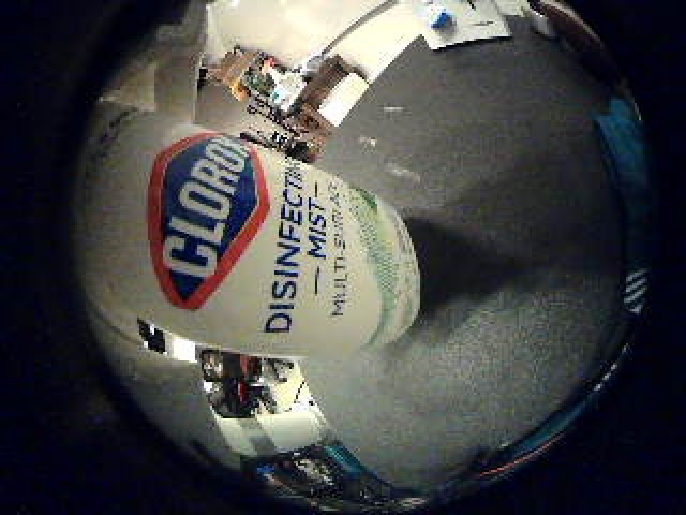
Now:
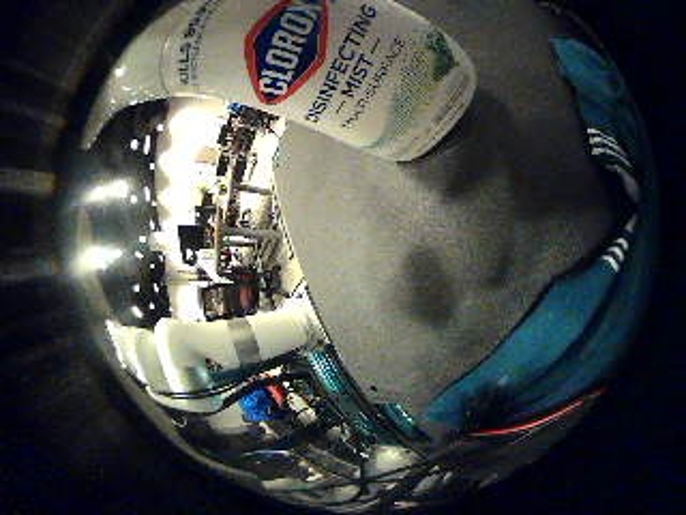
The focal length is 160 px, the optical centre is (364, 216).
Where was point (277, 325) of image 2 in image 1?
[290, 428]
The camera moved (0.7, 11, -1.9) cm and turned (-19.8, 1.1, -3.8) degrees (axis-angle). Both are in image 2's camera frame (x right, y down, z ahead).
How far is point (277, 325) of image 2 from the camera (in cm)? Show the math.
Match in image 1: (290, 428)
Lens distortion: too large to triangulate
Depth by eye ≈ 25.3 cm
